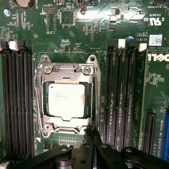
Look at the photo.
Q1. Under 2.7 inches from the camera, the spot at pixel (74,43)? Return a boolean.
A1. false

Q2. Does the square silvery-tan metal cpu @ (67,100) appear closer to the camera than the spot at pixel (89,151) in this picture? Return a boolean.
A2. false

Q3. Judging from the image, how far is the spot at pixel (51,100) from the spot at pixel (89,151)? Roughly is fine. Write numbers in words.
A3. three inches

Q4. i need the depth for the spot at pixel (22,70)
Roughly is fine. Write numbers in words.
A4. seven inches

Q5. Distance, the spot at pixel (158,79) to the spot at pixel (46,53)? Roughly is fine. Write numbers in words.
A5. five inches

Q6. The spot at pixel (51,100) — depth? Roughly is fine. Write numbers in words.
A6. six inches

